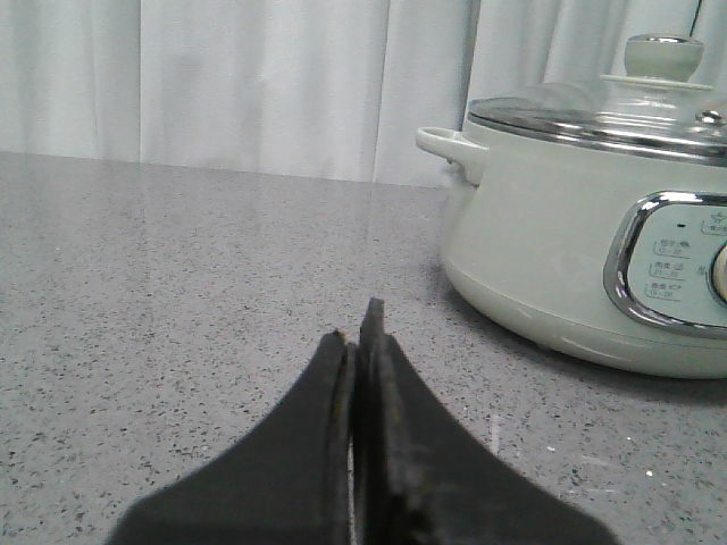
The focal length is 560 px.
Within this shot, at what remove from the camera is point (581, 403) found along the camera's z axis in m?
0.300

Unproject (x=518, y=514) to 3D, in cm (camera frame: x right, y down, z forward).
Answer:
(1.6, 2.8, 5.8)

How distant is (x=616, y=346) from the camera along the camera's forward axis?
308mm

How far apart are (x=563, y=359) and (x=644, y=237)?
0.099 m

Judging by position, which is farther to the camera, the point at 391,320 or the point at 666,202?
the point at 391,320

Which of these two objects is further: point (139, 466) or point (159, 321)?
point (159, 321)

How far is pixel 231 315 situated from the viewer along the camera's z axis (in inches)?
14.25

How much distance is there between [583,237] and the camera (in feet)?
0.984

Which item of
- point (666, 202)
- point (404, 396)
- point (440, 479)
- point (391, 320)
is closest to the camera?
point (440, 479)

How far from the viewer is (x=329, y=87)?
0.745 metres

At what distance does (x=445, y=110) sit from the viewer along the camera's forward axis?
75.9 centimetres

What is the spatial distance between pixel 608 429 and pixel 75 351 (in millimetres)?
282

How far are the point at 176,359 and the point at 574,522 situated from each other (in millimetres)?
280

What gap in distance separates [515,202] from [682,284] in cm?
9.5

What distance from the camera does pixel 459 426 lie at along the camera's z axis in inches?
3.28

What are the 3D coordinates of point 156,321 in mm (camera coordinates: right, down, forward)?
(-128, 46, 345)

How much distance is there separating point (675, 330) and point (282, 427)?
273 mm

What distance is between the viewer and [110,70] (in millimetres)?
715

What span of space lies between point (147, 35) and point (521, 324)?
0.602 meters

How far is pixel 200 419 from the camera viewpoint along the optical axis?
0.260 m

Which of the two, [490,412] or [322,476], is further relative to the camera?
[490,412]

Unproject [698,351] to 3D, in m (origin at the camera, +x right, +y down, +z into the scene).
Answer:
(0.176, 0.055, 0.297)

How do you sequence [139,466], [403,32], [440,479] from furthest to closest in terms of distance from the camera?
[403,32], [139,466], [440,479]
